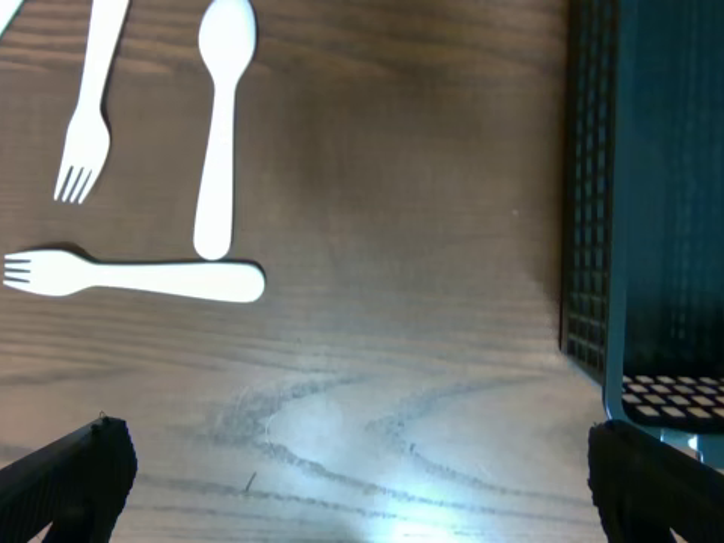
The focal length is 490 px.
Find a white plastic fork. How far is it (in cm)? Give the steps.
Location: (46, 272)
Edges: (4, 269), (264, 287)
Apparent span = sqrt((264 - 4)**2 + (287 - 269)**2) = 261 px
Physical span ~ 16.0 cm
Distance = focal length * physical span / apparent span = 490 * 16.0 / 261 = 30.0 cm
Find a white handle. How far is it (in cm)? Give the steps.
Location: (223, 281)
Edges: (92, 282), (264, 282)
Apparent span = 264 - 92 = 172 px
Physical span ~ 10.5 cm
Distance = focal length * physical span / apparent span = 490 * 10.5 / 172 = 29.9 cm
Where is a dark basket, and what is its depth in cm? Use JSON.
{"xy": [697, 329], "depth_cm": 29.2}
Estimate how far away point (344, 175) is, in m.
0.29
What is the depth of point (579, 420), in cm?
29.7
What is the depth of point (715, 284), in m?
0.29
